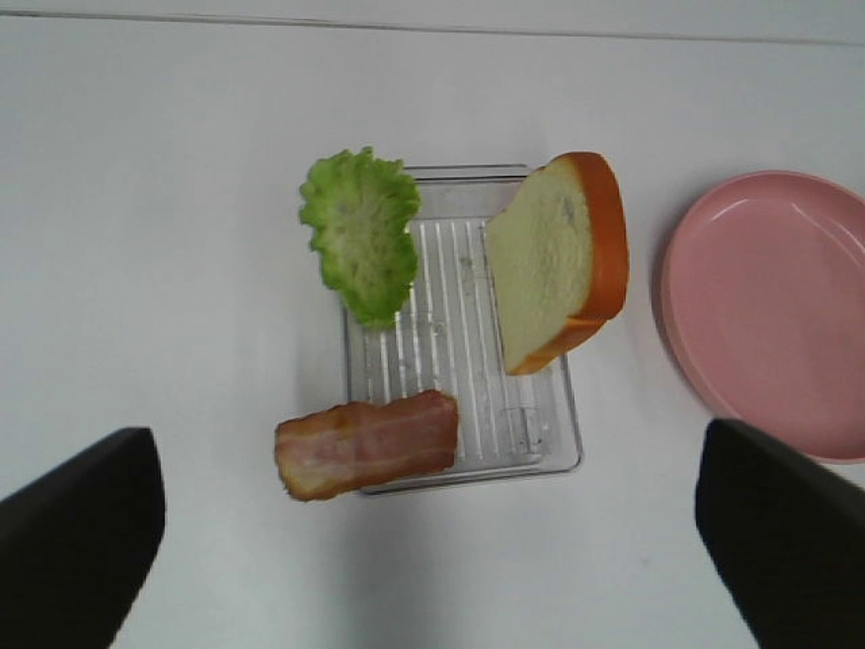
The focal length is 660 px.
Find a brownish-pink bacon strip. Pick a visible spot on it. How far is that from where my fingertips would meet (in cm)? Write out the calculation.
Where the fingertips would meet: pixel (429, 470), depth ≈ 12.1 cm
Brownish-pink bacon strip: pixel (356, 445), depth ≈ 36.0 cm
Forward = object depth − fingertip depth = 36.0 − 12.1 = 23.9 cm
Right of the fingertips ≈ -4.0 cm
Down from the fingertips ≈ 5.0 cm
Straight-line distance = √(forward² + right² + down²) = √(23.9² + (-4.0)² + 5.0²) = 24.7 cm
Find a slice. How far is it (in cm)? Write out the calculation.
Location: (557, 246)
Edges: (544, 166), (572, 346)
Apparent span = √((572 − 544)² + (346 − 166)²) = 182 px
Real span ≈ 10.2 cm
Depth = focal length × real span / apparent span = 660 × 10.2 / 182 = 37.0 cm
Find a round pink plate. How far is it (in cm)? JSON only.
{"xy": [764, 264], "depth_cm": 49.5}
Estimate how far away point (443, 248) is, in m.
0.464
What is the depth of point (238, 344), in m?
0.420
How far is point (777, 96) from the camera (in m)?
0.555
